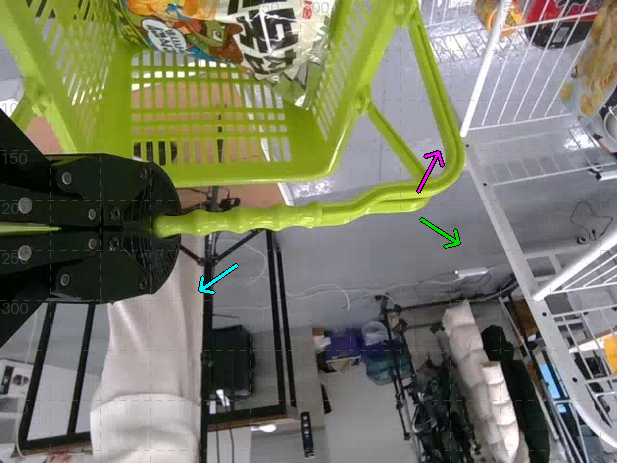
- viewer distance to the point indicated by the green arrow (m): 2.35
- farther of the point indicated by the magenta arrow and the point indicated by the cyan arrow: point indicated by the magenta arrow
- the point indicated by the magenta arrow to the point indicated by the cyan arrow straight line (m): 1.11
